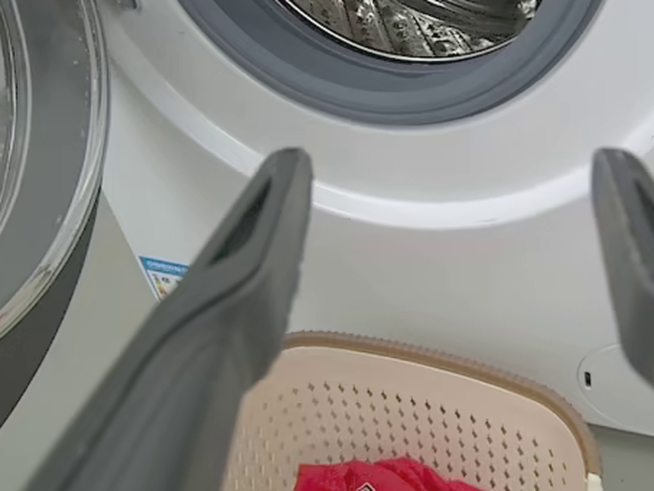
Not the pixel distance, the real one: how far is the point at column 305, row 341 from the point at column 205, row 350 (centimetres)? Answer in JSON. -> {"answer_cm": 52.4}
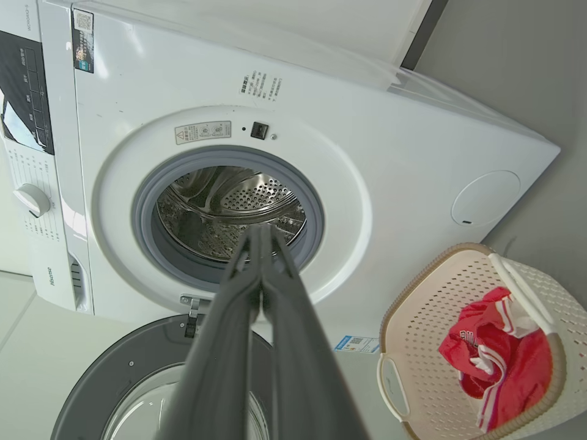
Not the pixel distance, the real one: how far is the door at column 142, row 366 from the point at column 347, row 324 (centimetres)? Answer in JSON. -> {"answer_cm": 44.8}
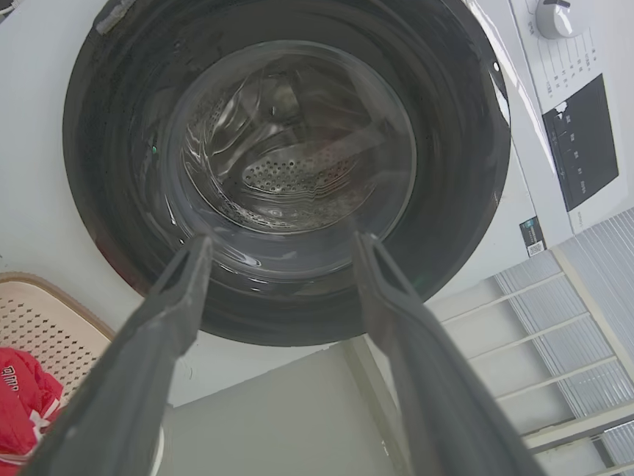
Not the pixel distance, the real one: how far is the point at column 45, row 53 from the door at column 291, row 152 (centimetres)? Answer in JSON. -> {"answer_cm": 29.7}
